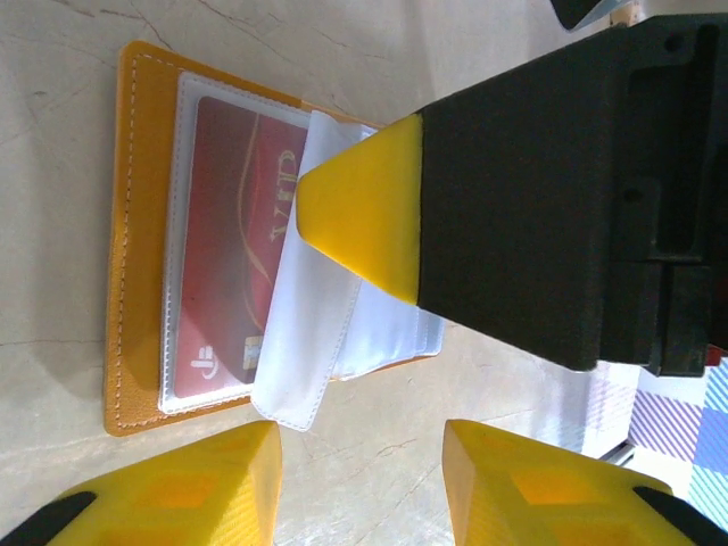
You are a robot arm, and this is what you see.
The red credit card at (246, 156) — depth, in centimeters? It's roughly 13.5 cm from the lens.
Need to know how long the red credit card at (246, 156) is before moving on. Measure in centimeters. It measures roughly 8.5 cm.
